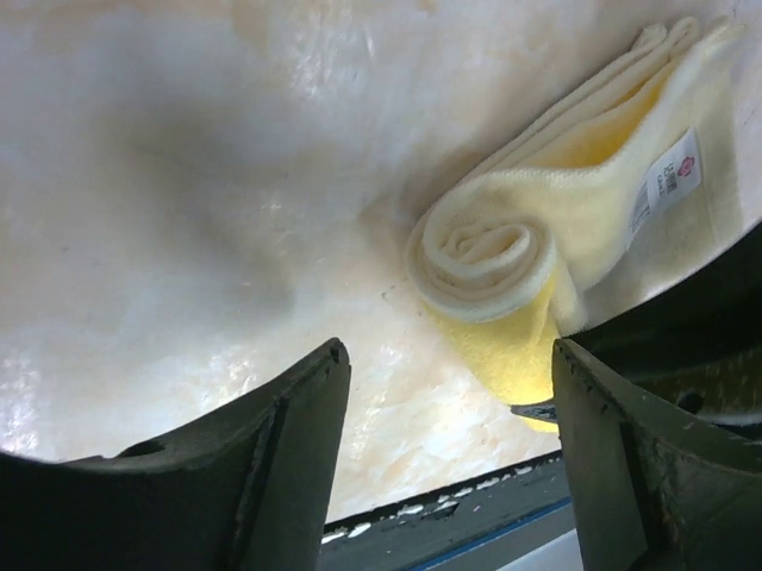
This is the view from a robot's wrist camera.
Current distance from fingertips to the yellow towel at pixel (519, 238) in mm? The yellow towel is located 39 millimetres from the end effector's fingertips.
how far left or right do the fingers have to go to be in line with the white label
Answer in mm. To line the gripper up with the white label, it needs to move 90 millimetres to the right.
Determine if the end effector, advanced 50 millimetres along its pointing direction, would still be short of the white label. yep
